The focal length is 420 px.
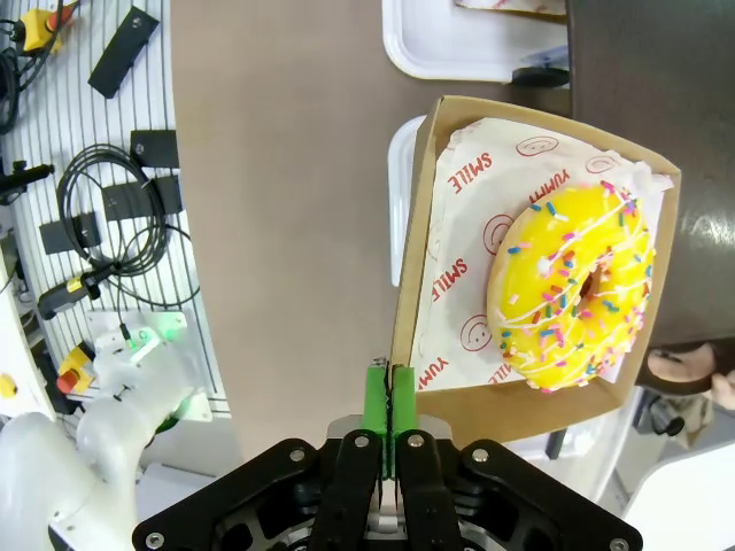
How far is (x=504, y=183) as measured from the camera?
17.3cm

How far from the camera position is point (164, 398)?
2.048 feet

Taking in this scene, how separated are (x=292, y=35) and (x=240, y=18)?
0.211 ft

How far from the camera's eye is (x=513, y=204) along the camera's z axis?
0.578 ft

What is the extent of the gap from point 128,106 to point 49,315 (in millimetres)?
439

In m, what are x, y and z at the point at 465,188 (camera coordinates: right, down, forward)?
(0.039, -0.041, 0.171)

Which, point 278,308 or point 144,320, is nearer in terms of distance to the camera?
point 278,308

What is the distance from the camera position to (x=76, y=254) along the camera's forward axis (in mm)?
635

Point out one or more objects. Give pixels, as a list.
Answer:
- small cardboard tray [427,219]
- yellow sprinkled donut [573,288]

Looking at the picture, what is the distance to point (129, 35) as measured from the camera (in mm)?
485

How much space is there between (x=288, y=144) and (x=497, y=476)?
40.8 centimetres

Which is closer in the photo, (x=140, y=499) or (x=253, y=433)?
(x=253, y=433)

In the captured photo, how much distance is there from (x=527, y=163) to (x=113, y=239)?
0.690 meters

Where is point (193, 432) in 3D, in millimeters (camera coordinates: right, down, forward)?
(-867, 711, 1797)

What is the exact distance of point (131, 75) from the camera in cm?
52.3

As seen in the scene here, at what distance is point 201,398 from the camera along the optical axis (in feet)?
2.403

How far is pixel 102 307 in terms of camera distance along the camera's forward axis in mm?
674

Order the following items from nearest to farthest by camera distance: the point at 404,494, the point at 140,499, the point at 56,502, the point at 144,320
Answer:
the point at 404,494 < the point at 56,502 < the point at 144,320 < the point at 140,499
